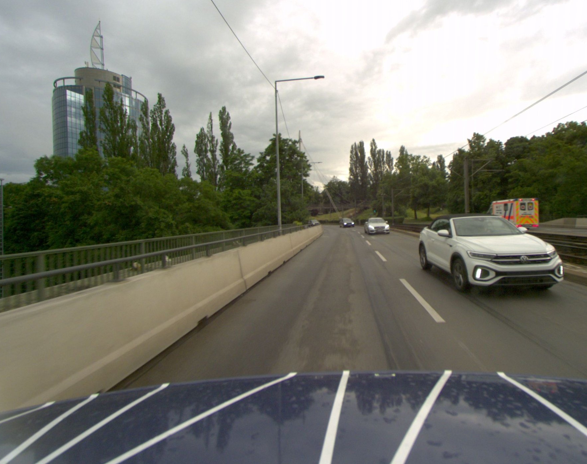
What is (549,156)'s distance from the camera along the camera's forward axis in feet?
117

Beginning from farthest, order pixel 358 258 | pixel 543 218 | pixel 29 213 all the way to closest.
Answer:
pixel 29 213 > pixel 543 218 > pixel 358 258

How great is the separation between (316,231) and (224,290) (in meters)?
16.9

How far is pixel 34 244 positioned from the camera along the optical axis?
116 ft

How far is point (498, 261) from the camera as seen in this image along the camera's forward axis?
225 inches

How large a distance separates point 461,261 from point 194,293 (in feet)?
16.9

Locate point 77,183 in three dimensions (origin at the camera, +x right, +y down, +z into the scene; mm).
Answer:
(-20505, -4815, 33769)

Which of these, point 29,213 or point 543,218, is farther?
point 29,213

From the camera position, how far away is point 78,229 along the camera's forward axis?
32.5 meters

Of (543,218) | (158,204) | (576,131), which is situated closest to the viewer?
(543,218)

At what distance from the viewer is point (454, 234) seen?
8.18m

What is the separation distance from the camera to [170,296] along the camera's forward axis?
4386 mm

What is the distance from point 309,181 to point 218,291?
55884 millimetres

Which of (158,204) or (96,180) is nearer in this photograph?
(158,204)

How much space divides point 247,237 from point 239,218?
41.9m

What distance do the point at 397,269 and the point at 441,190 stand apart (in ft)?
194

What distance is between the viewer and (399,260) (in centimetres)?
1065

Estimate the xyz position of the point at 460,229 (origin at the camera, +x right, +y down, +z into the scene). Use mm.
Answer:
(4716, -50, 7784)

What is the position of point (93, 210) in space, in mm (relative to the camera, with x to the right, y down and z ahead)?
(-17599, -1988, 31150)

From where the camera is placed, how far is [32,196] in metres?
36.0

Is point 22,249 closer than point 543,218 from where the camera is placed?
No

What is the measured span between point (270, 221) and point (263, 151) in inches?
843

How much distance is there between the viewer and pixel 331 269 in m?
9.54
